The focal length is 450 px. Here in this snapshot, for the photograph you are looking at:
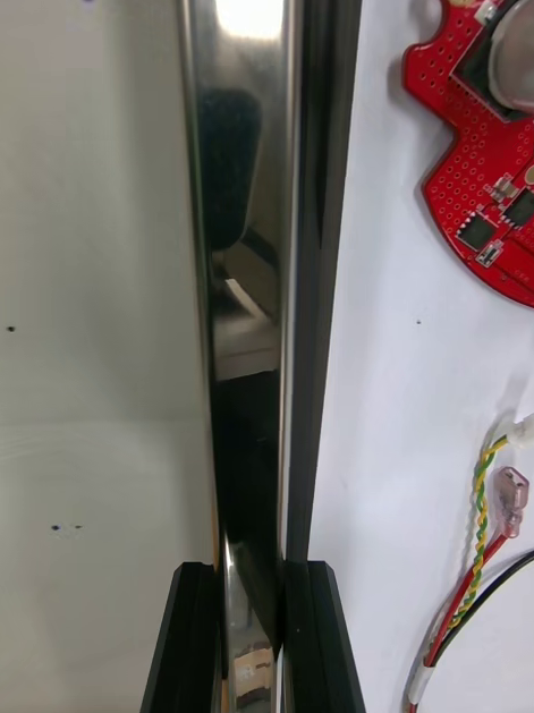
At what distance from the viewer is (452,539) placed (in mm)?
145

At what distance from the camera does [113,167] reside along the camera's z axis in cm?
8.2

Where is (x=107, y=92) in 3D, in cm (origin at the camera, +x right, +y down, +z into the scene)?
(-2.8, -4.6, 7.6)

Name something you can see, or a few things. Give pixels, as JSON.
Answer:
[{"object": "metal tray", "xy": [248, 278]}]

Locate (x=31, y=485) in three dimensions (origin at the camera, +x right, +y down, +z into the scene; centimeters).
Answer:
(-6.1, 3.3, 11.3)

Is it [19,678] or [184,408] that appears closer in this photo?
[184,408]

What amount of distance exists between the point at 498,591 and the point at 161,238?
0.168 metres

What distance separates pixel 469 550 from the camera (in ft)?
0.489

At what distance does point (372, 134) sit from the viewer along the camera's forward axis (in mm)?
87

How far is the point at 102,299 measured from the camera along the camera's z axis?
9.3 centimetres

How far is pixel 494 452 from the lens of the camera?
5.10 inches

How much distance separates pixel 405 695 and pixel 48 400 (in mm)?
192

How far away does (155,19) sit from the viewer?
0.073 m

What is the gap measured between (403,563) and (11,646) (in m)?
0.130

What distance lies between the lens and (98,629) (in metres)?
0.142

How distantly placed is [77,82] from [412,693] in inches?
9.29

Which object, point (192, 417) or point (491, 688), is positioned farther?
point (491, 688)
